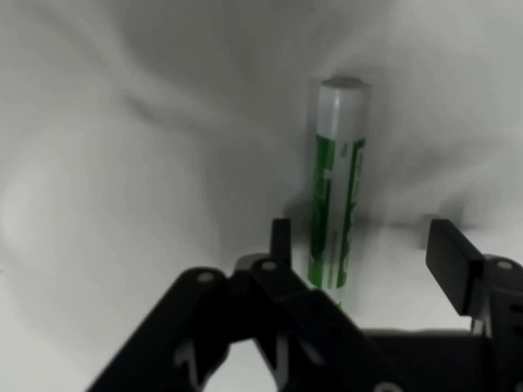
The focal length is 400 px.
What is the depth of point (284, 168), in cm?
15.6
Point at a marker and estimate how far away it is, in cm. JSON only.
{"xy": [344, 91], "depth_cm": 13.3}
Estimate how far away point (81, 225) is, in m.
0.163
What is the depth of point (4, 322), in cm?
18.5
